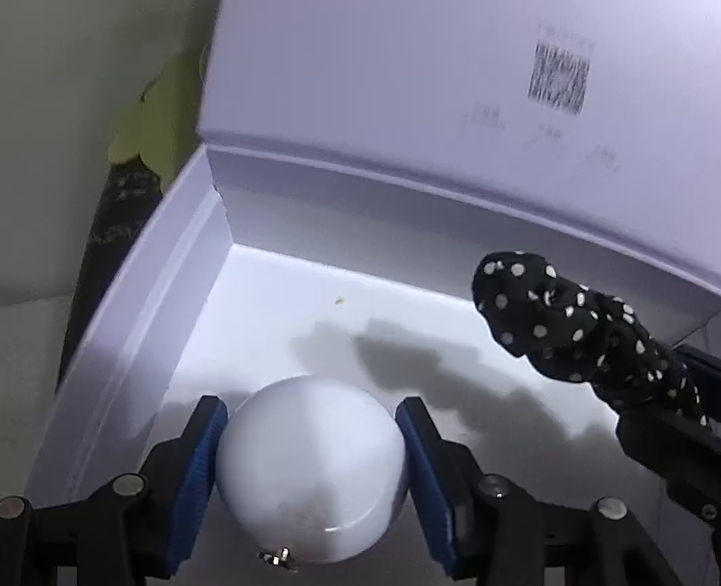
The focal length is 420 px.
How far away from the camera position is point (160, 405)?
132mm

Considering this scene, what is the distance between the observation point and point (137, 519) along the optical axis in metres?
0.063

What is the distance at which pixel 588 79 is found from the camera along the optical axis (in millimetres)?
107

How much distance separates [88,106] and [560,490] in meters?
0.419

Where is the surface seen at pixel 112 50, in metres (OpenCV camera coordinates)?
(-0.189, -0.193, 0.243)

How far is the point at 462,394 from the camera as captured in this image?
0.494ft

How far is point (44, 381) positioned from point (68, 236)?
0.606 ft

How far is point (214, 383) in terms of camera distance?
14.3 cm

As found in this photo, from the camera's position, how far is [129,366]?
0.357ft

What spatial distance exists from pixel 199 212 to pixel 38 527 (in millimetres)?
112

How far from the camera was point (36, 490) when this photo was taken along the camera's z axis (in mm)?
72

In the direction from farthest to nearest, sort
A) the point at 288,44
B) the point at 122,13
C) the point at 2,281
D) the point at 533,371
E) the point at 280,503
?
the point at 2,281 > the point at 122,13 > the point at 533,371 > the point at 288,44 > the point at 280,503

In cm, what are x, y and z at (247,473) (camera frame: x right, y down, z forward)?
(-2.5, 4.1, 8.5)

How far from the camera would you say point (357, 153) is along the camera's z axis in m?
0.124

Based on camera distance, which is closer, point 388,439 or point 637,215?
point 388,439

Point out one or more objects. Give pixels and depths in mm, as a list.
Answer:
- open white box (137, 334): 112 mm
- white ball (311, 469): 88 mm

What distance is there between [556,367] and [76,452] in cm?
13.1

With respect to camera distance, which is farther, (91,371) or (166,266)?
(166,266)
